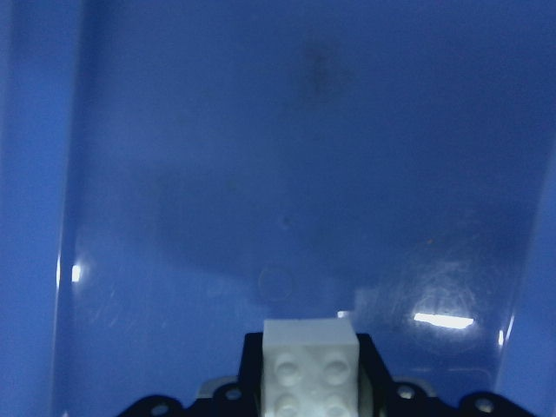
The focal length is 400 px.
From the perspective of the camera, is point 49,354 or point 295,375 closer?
point 295,375

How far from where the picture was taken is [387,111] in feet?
0.589

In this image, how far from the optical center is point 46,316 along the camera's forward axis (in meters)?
0.201

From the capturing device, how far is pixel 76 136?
19.1cm

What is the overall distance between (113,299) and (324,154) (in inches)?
5.02

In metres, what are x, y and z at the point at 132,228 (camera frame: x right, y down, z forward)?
(-0.072, 0.009, 0.198)

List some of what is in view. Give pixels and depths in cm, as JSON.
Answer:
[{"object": "white block", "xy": [310, 366], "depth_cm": 13.6}]

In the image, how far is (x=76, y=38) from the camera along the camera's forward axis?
0.181 m

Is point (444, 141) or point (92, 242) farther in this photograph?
point (92, 242)

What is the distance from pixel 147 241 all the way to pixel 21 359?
0.082m

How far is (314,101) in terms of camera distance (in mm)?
182

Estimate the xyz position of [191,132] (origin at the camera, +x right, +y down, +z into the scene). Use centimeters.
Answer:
(-4.2, -3.7, 18.9)

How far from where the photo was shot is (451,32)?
0.569ft

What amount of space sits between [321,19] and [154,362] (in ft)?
0.604

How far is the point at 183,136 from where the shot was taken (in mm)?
190

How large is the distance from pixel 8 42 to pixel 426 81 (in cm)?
17.2

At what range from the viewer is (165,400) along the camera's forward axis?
4.15 inches

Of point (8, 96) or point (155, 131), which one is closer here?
point (8, 96)
